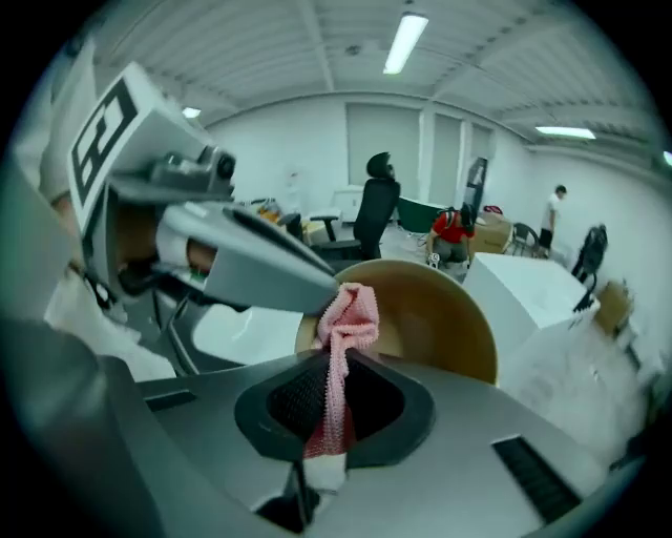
The point at 347,247: more than 40 centimetres from the lens or not? yes
How far is the point at 406,171 beyond the point at 469,284 as seen from the camera? roughly 184 centimetres
The point at 217,322 nearer to the lens than the point at 376,147? yes
does the point at 327,168 sit further than 610 centimetres away from the lens no
I need the actual distance from the point at 347,247 to the point at 327,168, not the on-screen one. roughly 275 centimetres
distance the point at 406,171 and the point at 376,147 roughly 81 centimetres
Depth to the point at 351,150, please. roughly 273 centimetres
